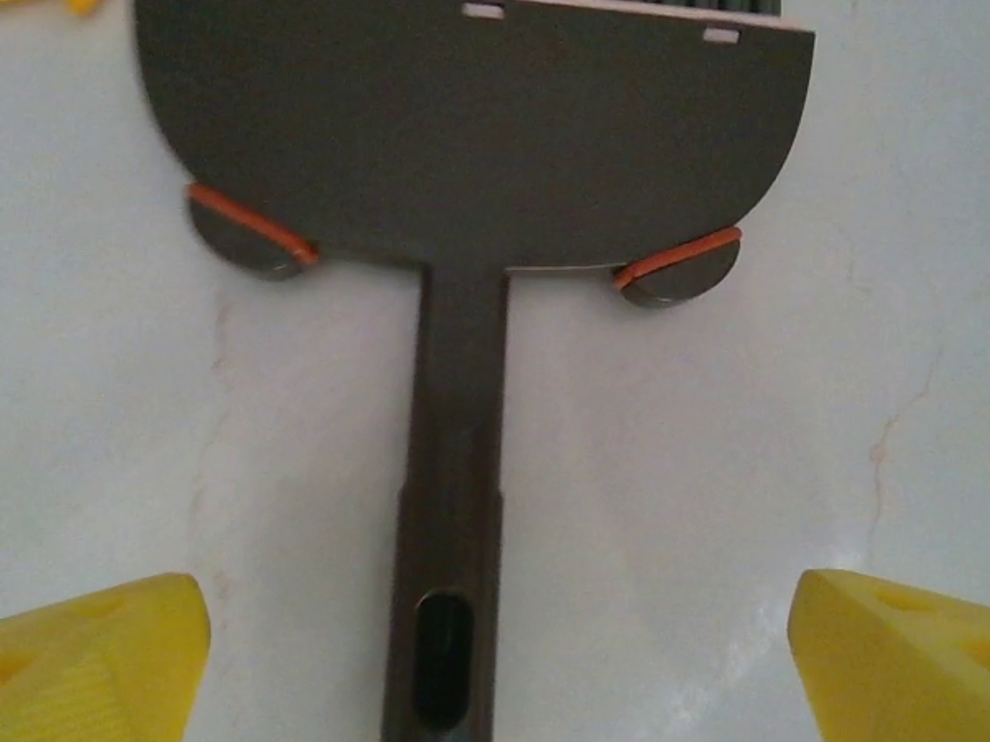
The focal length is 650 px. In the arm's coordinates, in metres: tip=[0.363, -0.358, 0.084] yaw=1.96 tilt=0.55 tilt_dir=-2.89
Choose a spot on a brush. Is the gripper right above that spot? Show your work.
Brush: pixel (471, 135)
Going straight down, the gripper lands at: (482, 553)
Error right in the picture: about -0.001 m
Error up in the picture: about 0.089 m
Picture right, in the arm's axes = (cos(yaw), sin(yaw)) = (cos(1.96), sin(1.96)) = (-0.379, 0.925)
Picture up, in the arm's axes = (-sin(yaw), cos(yaw)) = (-0.925, -0.379)
Move = error right * picture right + error up * picture up = -0.001 * (-0.379, 0.925) + 0.089 * (-0.925, -0.379) = (-0.082, -0.035) m
Goal = tip + move = (0.363, -0.358) + (-0.082, -0.035) = (0.281, -0.393) m
Length of the move = sqrt((-0.082)^2 + (-0.035)^2) = 0.089 m
Lined up (within 0.02 m)? 0.089 >= 0.02, so no
